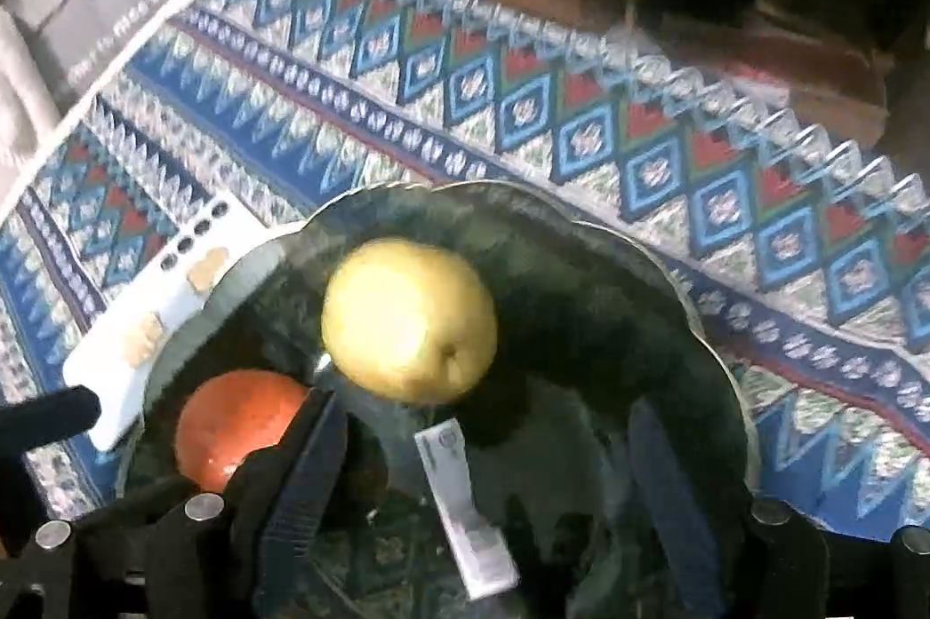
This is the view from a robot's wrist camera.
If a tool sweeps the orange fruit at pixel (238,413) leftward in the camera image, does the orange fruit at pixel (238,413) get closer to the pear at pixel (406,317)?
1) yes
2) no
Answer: 2
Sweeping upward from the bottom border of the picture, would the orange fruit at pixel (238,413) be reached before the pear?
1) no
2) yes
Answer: 2
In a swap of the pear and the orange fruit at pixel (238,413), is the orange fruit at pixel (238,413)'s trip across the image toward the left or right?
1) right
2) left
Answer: 1
